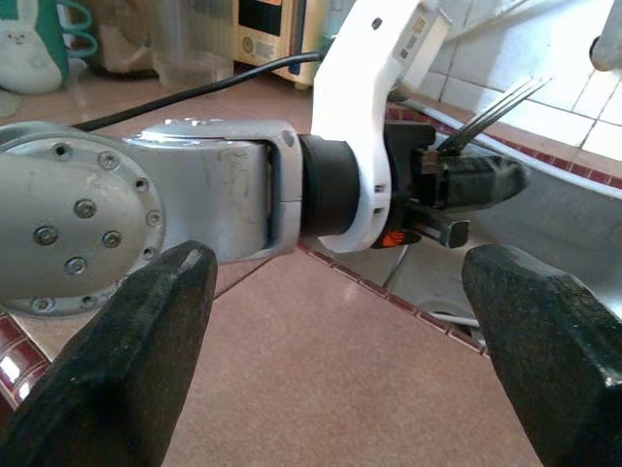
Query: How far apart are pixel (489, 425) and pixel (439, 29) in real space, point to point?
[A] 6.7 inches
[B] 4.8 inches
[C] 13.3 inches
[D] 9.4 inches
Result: A
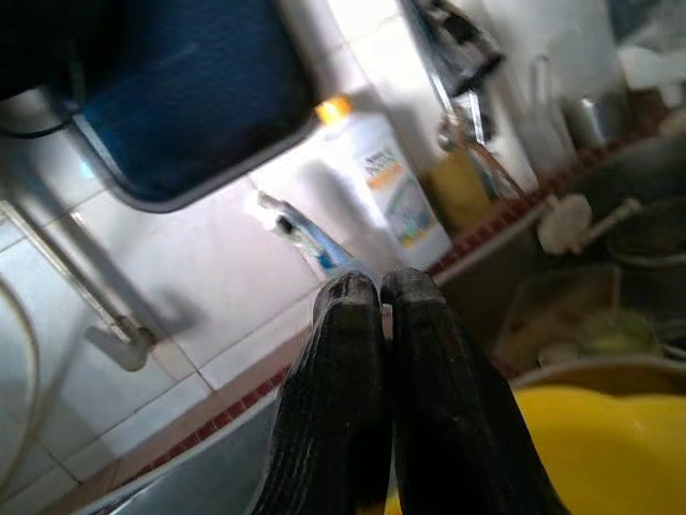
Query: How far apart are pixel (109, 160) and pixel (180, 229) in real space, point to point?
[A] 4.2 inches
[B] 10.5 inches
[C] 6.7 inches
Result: A
